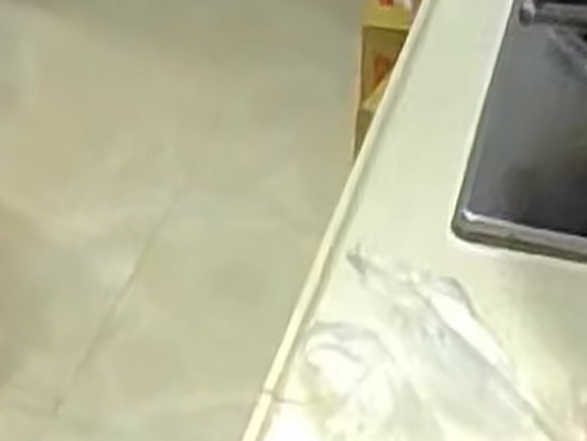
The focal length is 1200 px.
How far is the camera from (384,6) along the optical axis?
2411mm

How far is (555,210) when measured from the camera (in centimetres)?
102.5

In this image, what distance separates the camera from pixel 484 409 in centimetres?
73.5

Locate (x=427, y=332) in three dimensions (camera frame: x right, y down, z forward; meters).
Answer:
(0.085, 0.071, 0.770)

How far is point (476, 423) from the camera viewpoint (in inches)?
29.01

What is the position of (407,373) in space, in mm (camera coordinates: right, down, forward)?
(72, 97, 766)

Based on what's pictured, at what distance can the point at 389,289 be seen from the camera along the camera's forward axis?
0.786 meters

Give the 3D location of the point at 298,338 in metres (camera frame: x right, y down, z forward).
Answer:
(0.003, 0.079, 0.805)

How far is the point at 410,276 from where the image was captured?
772mm

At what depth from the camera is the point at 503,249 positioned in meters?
0.941

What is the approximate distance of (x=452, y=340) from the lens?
756 mm

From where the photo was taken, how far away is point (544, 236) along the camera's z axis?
93.2cm
